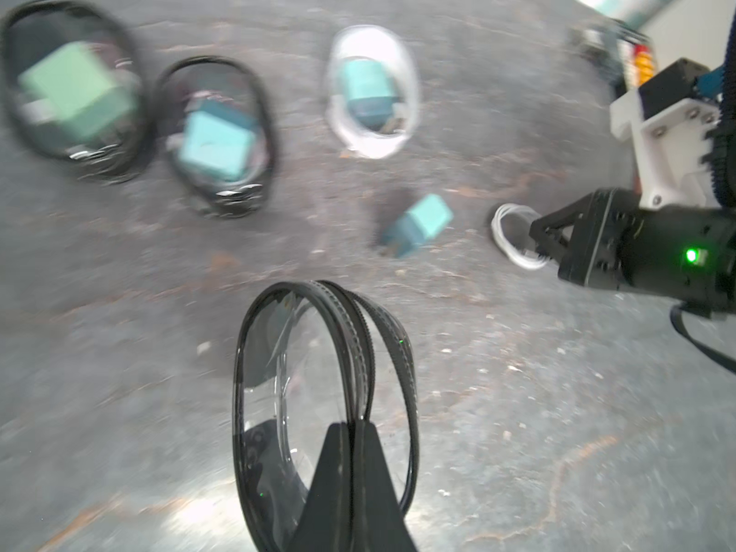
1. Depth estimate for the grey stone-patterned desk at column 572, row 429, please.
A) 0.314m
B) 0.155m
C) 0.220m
A
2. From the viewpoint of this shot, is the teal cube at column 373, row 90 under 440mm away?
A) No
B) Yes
B
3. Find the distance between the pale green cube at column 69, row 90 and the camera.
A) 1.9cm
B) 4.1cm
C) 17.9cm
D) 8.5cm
C
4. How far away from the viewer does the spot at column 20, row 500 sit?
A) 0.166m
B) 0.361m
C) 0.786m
A
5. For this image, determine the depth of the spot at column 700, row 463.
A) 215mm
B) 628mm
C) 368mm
C
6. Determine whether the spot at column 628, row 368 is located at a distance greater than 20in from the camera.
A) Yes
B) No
B
